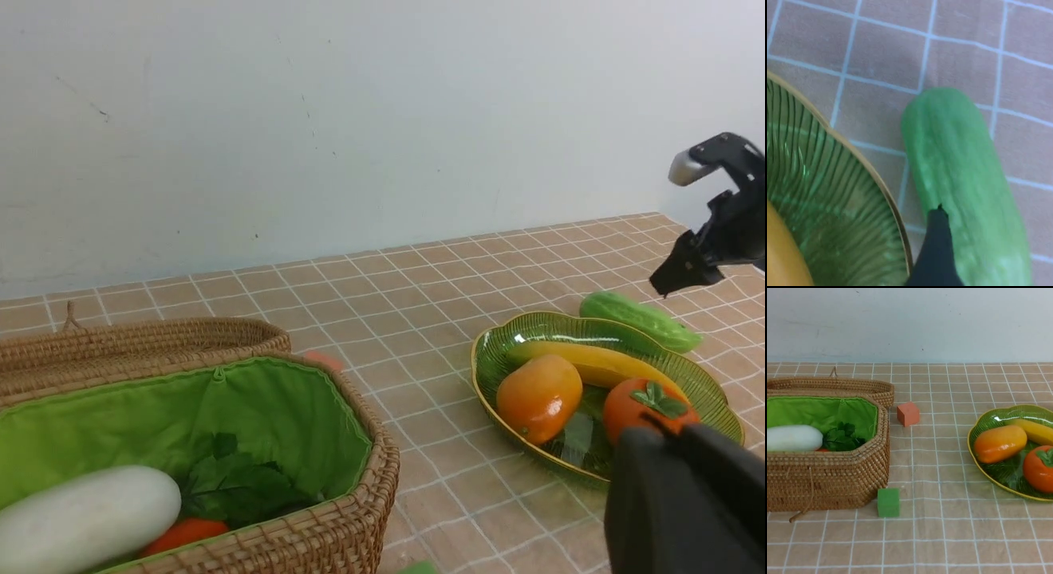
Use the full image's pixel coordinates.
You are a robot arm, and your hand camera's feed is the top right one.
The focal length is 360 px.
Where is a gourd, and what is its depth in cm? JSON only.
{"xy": [963, 179], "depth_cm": 17.0}
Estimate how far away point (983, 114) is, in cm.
22.4
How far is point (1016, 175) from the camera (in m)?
0.22
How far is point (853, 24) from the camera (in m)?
0.23
